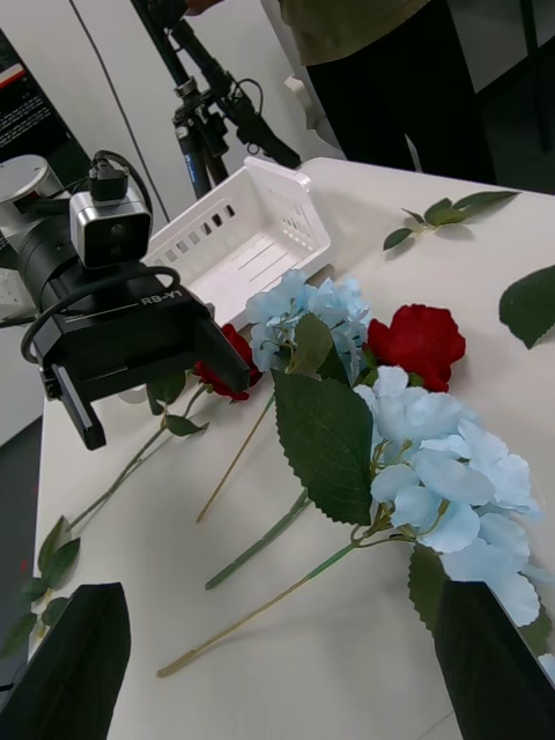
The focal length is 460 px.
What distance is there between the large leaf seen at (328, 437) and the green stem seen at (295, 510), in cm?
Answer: About 15 centimetres.
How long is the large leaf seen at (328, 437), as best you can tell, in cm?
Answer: It's about 8 centimetres long.
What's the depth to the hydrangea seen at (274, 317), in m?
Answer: Estimated at 0.50 metres.
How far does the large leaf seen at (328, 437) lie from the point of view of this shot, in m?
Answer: That's 0.27 metres.
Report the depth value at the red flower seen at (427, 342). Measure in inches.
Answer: About 15 inches from the camera.
